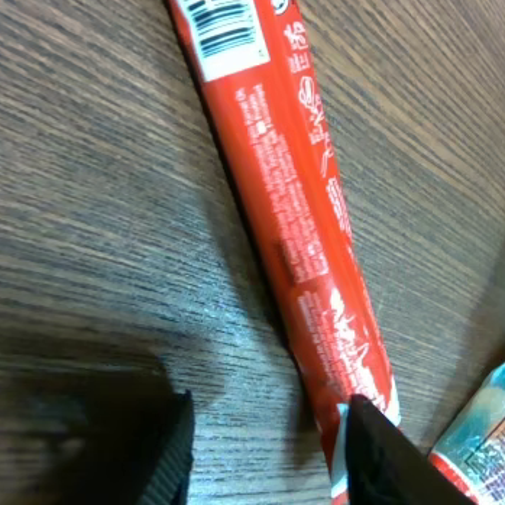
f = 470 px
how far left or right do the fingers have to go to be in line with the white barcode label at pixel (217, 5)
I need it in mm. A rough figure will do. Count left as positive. +8
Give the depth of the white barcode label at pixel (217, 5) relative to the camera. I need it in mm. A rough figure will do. 81
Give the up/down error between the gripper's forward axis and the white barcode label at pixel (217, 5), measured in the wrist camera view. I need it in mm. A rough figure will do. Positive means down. -75
